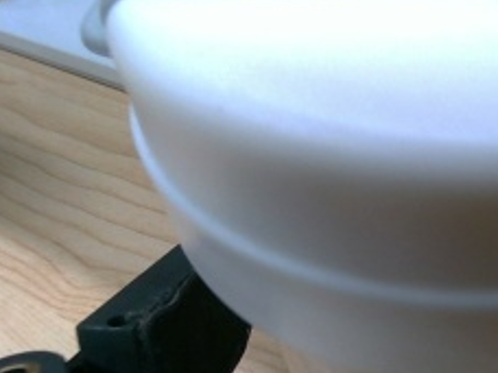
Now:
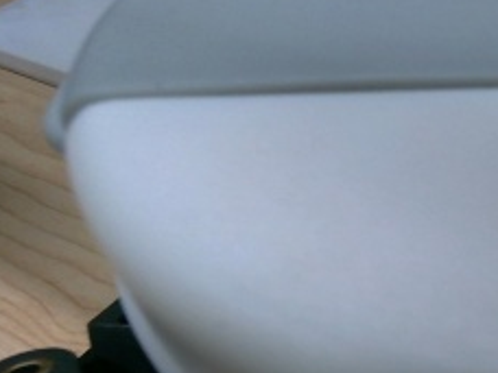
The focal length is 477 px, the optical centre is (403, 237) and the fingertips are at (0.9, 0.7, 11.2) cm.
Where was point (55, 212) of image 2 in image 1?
[63, 182]
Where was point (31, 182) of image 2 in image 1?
[41, 155]
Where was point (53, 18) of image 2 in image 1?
[60, 5]
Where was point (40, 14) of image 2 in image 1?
[48, 2]
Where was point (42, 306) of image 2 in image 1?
[51, 265]
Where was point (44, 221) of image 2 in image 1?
[53, 189]
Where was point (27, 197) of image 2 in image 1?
[37, 169]
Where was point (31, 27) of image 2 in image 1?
[41, 14]
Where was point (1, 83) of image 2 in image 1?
[11, 67]
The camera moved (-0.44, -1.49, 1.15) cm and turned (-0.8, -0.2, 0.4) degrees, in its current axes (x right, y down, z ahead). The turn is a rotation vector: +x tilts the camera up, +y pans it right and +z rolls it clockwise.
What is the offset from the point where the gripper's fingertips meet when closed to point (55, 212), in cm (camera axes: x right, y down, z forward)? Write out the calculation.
Same point in image 1: (63, 182)
Lens distortion: small
Corrected for the turn = (63, 182) rotated by (0.8, 0.2, -0.4) degrees = (65, 178)
Shift in y = 178 - 212 = -34 px
Pixels from centre = 178 - 237 = -59 px
Depth = (focal length * move down - pixels from centre * move ahead) / shift = (477 * (-1.49) - (-59) * 1.15) / (-34) = (-710.73 - (-67.85)) / (-34) = -642.88 / (-34) = 18.9 cm
Right of the camera = (x - centre x) * depth / focal length = (55 - 403) * 18.9 / 477 = -13.8 cm
Down from the camera = (y - centre y) * depth / focal length = (212 - 237) * 18.9 / 477 = -1.0 cm
From the fingertips = (right, down, depth) - fingertips = (-13.8, -1.0, 18.9) - (0.9, 0.7, 11.2) = (-14.7, -1.7, 7.7) cm
Would closing now pinch that exact spot? no
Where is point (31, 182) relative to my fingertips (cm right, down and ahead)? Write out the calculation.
Same point in image 1: (41, 155)
Lens distortion: small
Corrected for the turn = (41, 155) rotated by (0.8, 0.2, -0.4) degrees = (42, 151)
Shift in y = 151 - 182 = -31 px
Pixels from centre = 151 - 237 = -86 px
Depth = (focal length * move down - pixels from centre * move ahead) / shift = (477 * (-1.49) - (-86) * 1.15) / (-31) = (-710.73 - (-98.9)) / (-31) = -611.83 / (-31) = 19.7 cm
Right of the camera = (x - centre x) * depth / focal length = (31 - 403) * 19.7 / 477 = -15.4 cm
Down from the camera = (y - centre y) * depth / focal length = (182 - 237) * 19.7 / 477 = -2.3 cm
From the fingertips = (right, down, depth) - fingertips = (-15.4, -2.3, 19.7) - (0.9, 0.7, 11.2) = (-16.3, -3.0, 8.5) cm
Would closing now pinch that exact spot? no
